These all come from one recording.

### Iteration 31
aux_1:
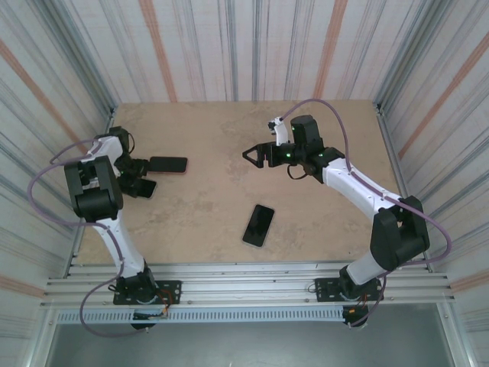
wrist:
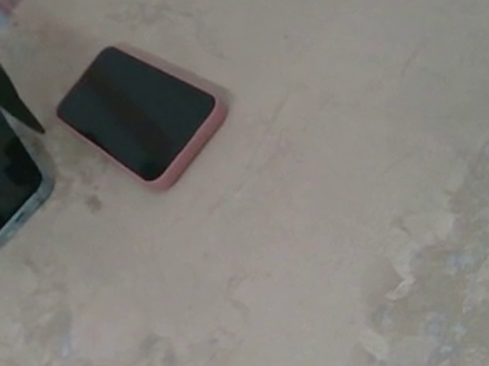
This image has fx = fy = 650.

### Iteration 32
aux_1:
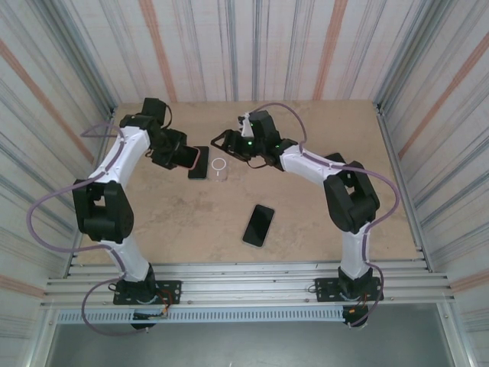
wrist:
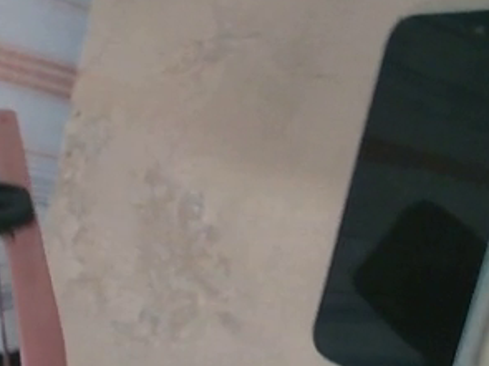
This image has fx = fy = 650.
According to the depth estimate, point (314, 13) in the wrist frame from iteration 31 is 43.1 cm from the camera.
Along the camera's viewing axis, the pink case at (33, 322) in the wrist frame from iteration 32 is 15.3 cm out.
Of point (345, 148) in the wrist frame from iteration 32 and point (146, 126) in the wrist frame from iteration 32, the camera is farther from point (146, 126) in the wrist frame from iteration 32.
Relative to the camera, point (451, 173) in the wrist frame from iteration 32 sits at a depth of 25.4 cm.
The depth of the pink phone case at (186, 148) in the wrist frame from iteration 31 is 41.2 cm.
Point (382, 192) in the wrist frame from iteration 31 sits 34.4 cm from the camera.
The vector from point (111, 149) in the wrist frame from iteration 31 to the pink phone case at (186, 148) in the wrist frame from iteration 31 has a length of 6.4 cm.
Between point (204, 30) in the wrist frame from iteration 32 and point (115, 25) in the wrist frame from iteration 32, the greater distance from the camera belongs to point (115, 25) in the wrist frame from iteration 32.
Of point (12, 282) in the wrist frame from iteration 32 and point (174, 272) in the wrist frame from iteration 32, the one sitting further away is point (174, 272) in the wrist frame from iteration 32.
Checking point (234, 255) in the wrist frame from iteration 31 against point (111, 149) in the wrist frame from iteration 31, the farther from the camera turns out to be point (111, 149) in the wrist frame from iteration 31.
